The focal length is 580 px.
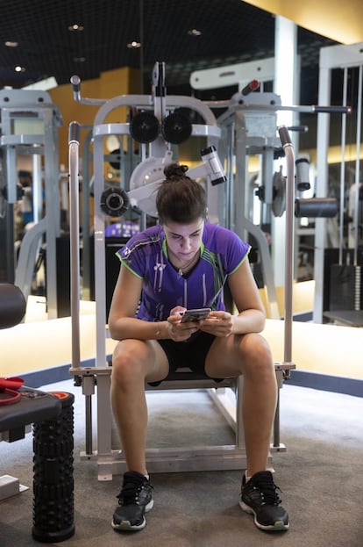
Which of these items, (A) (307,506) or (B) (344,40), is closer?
(A) (307,506)

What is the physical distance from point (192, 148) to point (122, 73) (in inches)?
44.7

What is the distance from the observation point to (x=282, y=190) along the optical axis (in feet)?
12.9

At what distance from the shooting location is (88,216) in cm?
487

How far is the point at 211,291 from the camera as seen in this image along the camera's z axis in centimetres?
210

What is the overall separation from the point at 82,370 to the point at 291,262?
947 mm

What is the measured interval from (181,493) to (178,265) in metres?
0.83

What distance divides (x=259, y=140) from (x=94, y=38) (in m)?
1.88

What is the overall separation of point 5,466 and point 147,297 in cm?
92

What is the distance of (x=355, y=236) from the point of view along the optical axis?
4.63 meters

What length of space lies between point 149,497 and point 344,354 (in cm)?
201

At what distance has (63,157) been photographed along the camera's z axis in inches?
176

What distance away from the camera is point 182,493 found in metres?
2.11

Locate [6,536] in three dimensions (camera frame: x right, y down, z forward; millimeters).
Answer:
(-530, 797, 1760)

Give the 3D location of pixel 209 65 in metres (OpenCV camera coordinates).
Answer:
(0.25, -1.86, 5.21)

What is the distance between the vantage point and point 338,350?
11.9 feet

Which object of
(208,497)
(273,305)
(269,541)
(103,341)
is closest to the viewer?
(269,541)

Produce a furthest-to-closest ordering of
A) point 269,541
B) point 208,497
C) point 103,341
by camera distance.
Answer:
point 103,341 → point 208,497 → point 269,541

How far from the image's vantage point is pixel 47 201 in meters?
4.08

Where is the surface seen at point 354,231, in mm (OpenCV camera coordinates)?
(1383, -336, 4641)

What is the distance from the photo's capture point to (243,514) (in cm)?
194

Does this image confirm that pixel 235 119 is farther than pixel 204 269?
Yes
